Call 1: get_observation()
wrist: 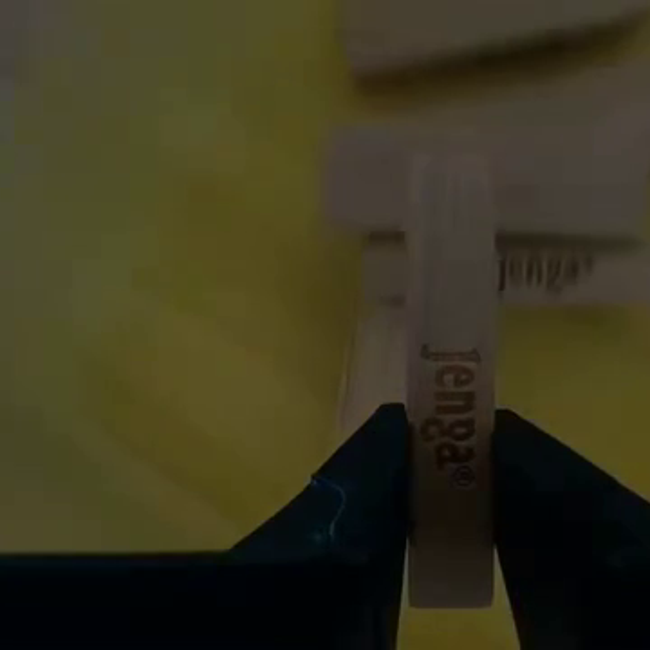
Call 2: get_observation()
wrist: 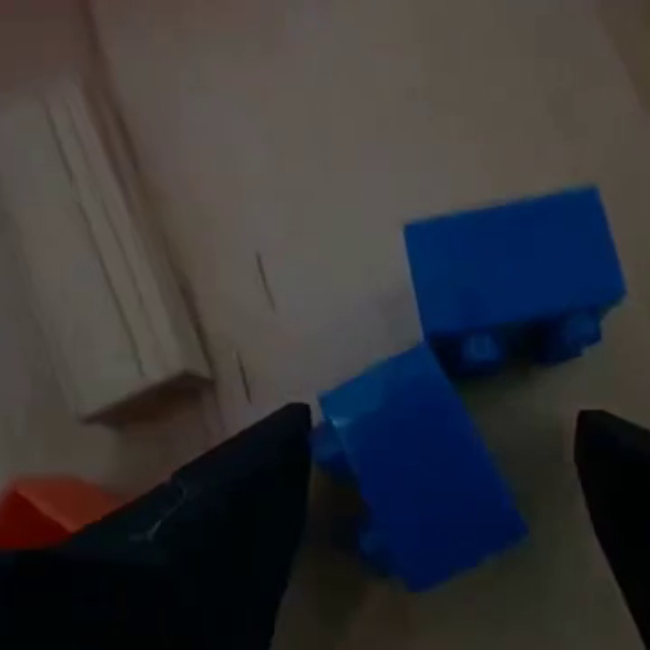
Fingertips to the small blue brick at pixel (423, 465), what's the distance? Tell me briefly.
About 1.0 in from the small blue brick at pixel (423, 465).

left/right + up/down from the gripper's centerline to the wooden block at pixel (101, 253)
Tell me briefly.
About 2.7 in left and 1.1 in up.

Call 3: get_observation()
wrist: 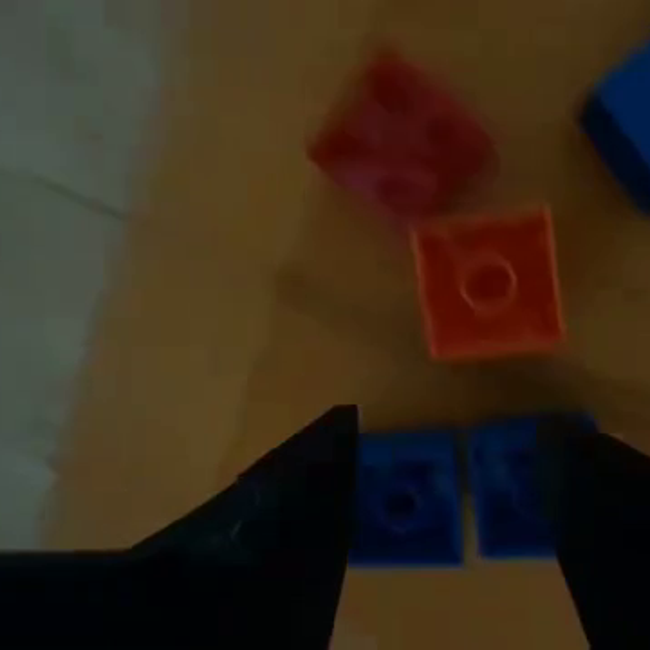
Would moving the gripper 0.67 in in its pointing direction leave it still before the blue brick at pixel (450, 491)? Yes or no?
yes

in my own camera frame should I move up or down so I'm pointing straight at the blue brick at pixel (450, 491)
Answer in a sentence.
Shift down, then it points at the blue brick at pixel (450, 491).

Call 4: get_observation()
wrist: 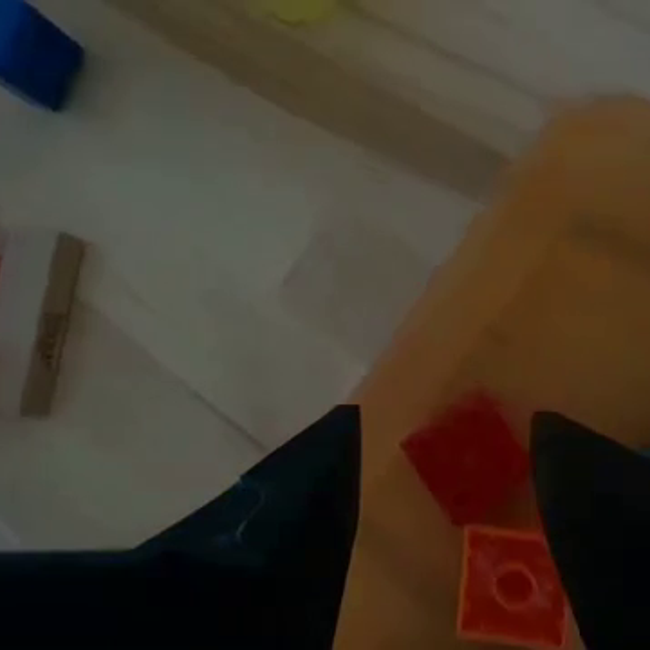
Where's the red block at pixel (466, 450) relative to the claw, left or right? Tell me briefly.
Right.

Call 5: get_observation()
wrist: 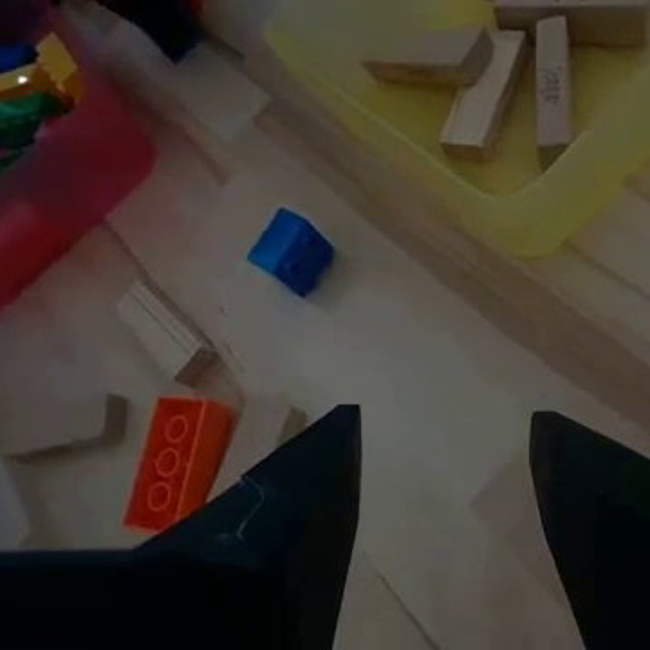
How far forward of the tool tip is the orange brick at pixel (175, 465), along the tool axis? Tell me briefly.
I'd say 5.4 in.

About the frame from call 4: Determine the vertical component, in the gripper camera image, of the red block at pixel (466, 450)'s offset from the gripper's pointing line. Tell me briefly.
I'd say 1.8 in down.

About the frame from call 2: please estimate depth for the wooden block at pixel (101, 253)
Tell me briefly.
Around 4.6 in.

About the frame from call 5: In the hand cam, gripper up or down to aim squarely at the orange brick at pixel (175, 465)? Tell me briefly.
Looks like down.

